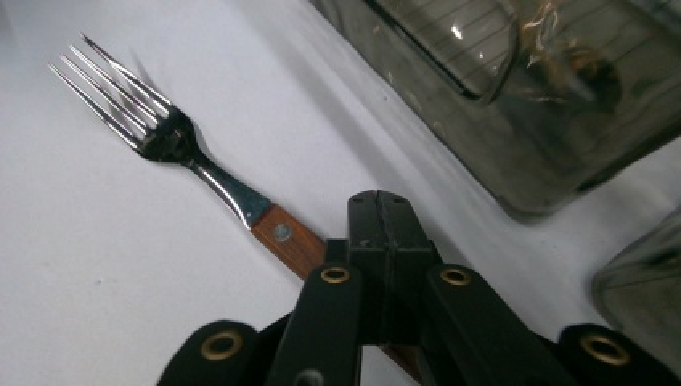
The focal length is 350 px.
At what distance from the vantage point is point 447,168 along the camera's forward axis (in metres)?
0.13

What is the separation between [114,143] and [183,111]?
0.03 meters

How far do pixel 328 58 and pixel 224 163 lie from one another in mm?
63

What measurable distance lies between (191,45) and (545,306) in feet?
0.57

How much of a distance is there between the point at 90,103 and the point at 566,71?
17.4 cm

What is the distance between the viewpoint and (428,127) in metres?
0.13

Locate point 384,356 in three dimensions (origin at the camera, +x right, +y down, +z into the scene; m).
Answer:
(0.012, 0.044, 0.094)

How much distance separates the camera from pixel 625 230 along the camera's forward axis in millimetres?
113

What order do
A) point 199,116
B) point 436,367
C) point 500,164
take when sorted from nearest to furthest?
point 436,367 < point 500,164 < point 199,116

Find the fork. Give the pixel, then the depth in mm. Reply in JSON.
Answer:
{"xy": [172, 145], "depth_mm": 136}

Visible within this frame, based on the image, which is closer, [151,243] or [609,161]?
[609,161]

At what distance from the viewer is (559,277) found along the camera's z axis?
10.9cm

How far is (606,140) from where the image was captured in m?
0.07

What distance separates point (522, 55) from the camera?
0.253 feet

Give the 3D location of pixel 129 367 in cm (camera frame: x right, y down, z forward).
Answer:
(-6.6, 5.4, 10.8)

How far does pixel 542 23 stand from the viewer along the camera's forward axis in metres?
0.07

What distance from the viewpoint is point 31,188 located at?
136 millimetres

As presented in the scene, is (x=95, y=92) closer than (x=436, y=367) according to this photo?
No
